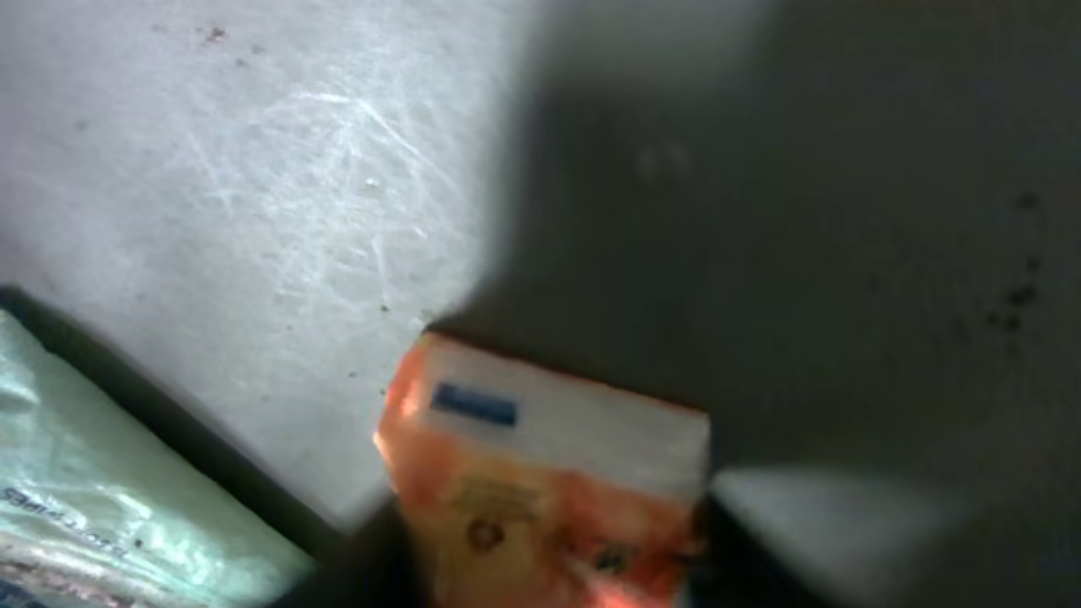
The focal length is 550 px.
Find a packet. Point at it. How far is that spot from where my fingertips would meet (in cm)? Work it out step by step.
Where the fingertips would meet: pixel (539, 499), depth ≈ 9.5 cm
Packet: pixel (546, 465), depth ≈ 7.3 cm
Forward = object depth - fingertip depth = 7.3 - 9.5 = -2.2 cm
Right of the fingertips ≈ 0.1 cm
Down from the fingertips ≈ -1.3 cm
Total distance = sqrt(forward^2 + right^2 + down^2) = sqrt((-2.2)^2 + 0.1^2 + (-1.3)^2) = 2.6 cm
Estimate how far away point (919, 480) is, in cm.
9.9
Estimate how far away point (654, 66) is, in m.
0.067
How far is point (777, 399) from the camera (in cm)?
9.1
